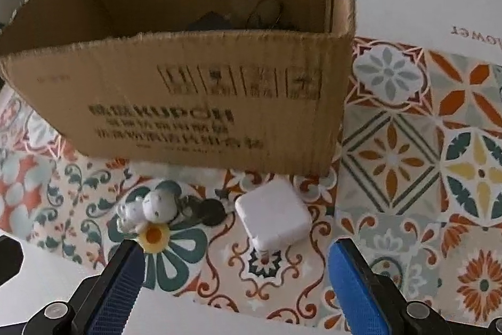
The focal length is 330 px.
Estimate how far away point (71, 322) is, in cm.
6.7
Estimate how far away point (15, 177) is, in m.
0.308
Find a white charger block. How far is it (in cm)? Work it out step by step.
Pixel: (274, 215)
Edges: (259, 187), (289, 245)
Size in pixels = √((289 − 259)² + (245 − 187)²) = 65 px
True size ≈ 4.6 cm
Distance = focal length × true size / size in pixels = 330 × 4.6 / 65 = 23.4 cm
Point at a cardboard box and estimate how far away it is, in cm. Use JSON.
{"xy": [99, 52], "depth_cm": 15.1}
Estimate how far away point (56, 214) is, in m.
0.278
